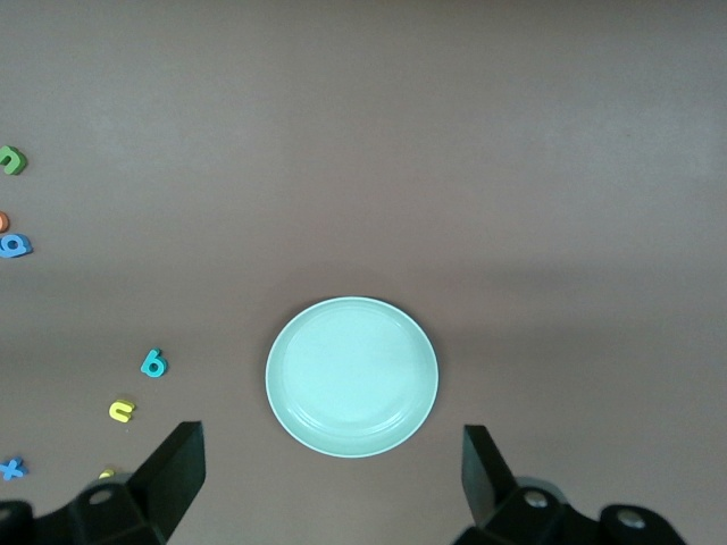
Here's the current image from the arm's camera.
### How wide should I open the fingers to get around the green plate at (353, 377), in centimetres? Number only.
19.9

